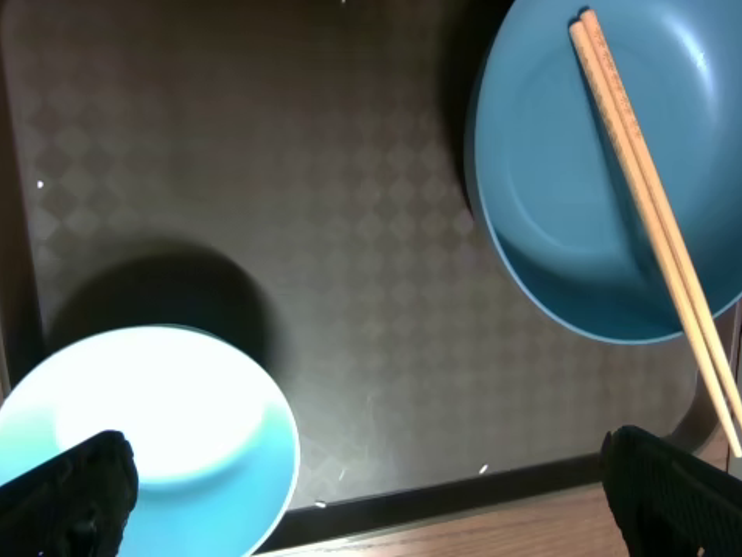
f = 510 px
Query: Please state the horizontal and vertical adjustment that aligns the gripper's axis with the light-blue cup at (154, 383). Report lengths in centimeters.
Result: left 10.0 cm; down 7.9 cm
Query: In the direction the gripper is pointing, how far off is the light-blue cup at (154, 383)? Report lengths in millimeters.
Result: about 123 mm
